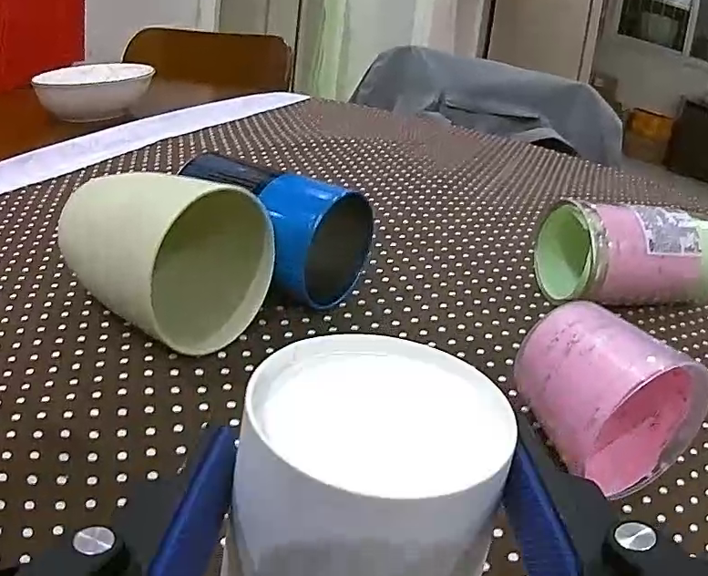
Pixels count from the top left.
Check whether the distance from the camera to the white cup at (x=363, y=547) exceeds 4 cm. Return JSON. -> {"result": true}
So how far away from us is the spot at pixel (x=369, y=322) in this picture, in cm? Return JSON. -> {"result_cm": 30.3}
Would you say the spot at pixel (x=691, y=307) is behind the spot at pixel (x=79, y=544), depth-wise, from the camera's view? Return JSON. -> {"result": true}
